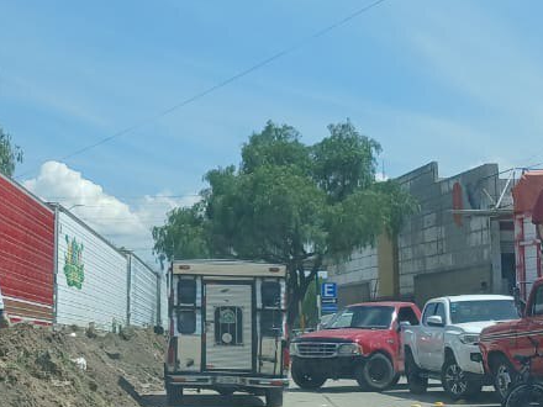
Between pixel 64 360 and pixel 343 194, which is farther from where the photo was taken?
pixel 343 194

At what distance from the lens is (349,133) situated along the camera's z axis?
55.2 metres

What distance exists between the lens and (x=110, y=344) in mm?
29114

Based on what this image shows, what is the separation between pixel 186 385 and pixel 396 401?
3.86 metres

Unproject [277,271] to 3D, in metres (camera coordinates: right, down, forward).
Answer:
(0.07, 1.12, 19.94)

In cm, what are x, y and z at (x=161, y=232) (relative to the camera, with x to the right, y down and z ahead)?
(-550, 146, 5989)

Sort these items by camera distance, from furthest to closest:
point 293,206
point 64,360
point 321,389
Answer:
1. point 293,206
2. point 321,389
3. point 64,360

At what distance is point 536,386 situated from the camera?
13.4 metres

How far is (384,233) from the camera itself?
51857 millimetres

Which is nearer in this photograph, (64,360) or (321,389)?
(64,360)

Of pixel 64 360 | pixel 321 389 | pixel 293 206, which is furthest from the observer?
pixel 293 206

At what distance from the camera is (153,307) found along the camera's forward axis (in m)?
53.5

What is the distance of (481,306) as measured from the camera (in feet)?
74.7

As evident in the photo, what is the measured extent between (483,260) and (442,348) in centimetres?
2267

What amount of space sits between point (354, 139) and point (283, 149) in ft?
10.6

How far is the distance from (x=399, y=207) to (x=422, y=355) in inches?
1117

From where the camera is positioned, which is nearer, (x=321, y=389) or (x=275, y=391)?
(x=275, y=391)

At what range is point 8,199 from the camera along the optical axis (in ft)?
65.1

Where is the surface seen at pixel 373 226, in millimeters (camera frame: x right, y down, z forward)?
(4016, 897, 49595)

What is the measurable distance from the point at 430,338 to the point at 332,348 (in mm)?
2491

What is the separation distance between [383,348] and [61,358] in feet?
28.4

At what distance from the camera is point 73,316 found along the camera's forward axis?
27.9 meters

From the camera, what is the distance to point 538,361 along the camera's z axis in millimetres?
15778
